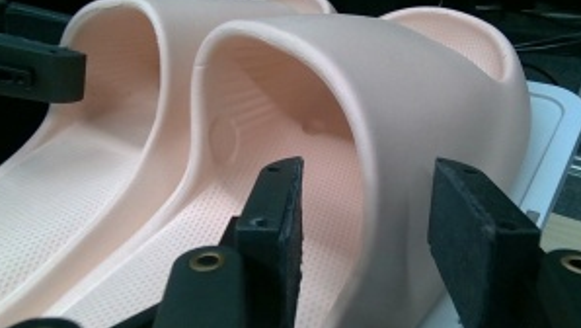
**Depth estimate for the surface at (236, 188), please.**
It's roughly 15.7 centimeters from the lens.

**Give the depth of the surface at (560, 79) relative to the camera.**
I'd say 148.5 centimeters.

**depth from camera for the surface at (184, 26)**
The surface at (184, 26) sits about 17.2 centimeters away.

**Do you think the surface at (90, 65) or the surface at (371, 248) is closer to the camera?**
The surface at (371, 248) is in front.

